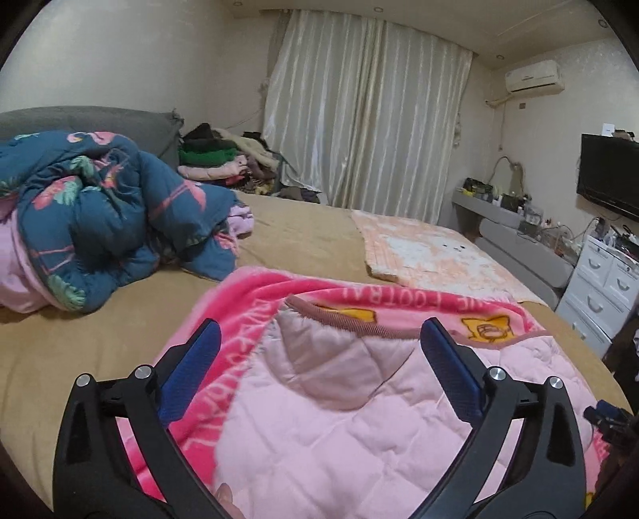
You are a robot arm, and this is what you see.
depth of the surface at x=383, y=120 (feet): 7.4
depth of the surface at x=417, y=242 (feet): 3.7
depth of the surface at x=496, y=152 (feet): 7.1
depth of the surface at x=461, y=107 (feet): 7.1
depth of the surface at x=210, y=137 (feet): 5.9
